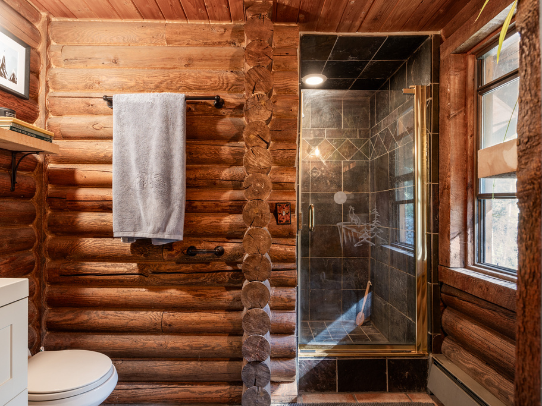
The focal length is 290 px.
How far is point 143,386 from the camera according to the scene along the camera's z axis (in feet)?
6.42

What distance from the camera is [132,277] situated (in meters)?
1.98

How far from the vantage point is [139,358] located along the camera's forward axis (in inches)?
77.9

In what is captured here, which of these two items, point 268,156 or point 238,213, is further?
point 238,213

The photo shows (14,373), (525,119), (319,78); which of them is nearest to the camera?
(525,119)

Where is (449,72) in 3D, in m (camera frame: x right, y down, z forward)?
(1.22, -0.89, 2.02)

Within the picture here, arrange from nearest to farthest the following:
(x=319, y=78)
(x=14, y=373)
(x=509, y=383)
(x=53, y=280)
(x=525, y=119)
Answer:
(x=525, y=119) → (x=14, y=373) → (x=509, y=383) → (x=53, y=280) → (x=319, y=78)

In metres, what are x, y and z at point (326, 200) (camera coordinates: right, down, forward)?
(0.44, -0.02, 2.31)

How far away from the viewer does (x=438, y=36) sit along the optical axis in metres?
2.13

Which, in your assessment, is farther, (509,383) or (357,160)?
(357,160)

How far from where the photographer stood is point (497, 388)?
160 centimetres

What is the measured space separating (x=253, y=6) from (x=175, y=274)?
69.6 inches

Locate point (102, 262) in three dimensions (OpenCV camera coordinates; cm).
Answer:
(-117, 41, 199)

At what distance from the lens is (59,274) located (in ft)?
6.46

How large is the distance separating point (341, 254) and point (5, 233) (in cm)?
226

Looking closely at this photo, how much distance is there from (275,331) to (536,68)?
1880 millimetres

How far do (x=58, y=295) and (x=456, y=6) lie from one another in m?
3.25

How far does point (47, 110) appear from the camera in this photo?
1.99 meters

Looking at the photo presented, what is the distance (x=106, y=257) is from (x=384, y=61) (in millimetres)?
2568

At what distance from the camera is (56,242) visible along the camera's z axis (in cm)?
197

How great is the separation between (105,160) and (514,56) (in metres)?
2.56

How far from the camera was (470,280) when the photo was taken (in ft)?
5.91
